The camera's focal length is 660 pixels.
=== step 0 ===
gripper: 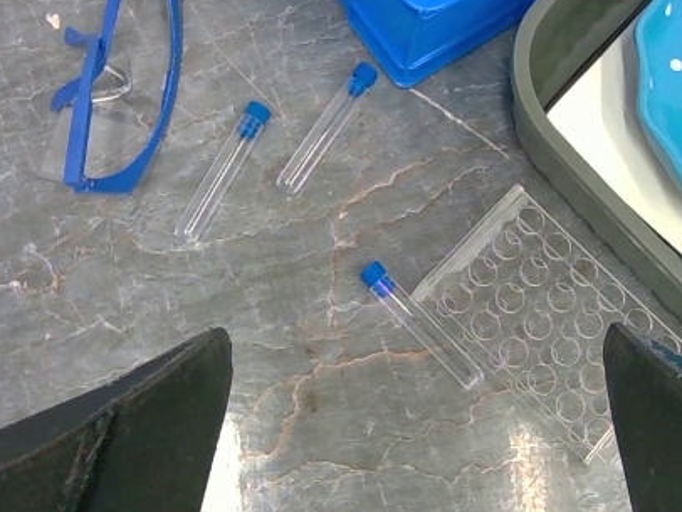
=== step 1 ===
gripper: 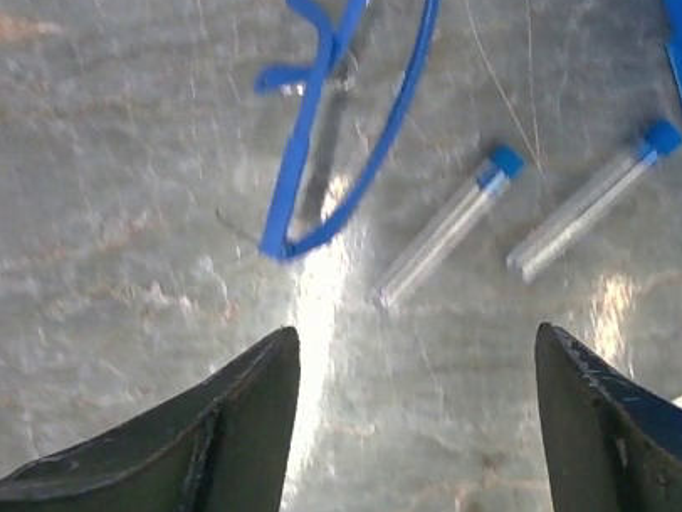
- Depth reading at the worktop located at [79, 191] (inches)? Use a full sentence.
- The range from the camera to the worktop located at [79, 191] is 11.5 in.
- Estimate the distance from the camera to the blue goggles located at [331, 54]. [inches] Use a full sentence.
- Relative to the camera, the blue goggles located at [331, 54] sit at a depth of 10.3 in.
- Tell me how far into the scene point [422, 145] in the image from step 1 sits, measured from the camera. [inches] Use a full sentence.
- Point [422, 145] in the image from step 1 appears at a camera distance of 10.7 in.
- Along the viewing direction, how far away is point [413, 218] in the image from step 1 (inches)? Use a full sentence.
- Point [413, 218] in the image from step 1 is at a depth of 10.9 in.
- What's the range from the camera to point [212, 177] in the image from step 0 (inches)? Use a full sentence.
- Point [212, 177] in the image from step 0 has a depth from the camera of 14.3 in.
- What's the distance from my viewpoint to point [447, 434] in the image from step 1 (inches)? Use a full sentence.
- The picture puts point [447, 434] in the image from step 1 at a depth of 11.3 in.
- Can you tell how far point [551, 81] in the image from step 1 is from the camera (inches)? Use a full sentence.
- Measured from the camera, point [551, 81] in the image from step 1 is 10.3 in away.
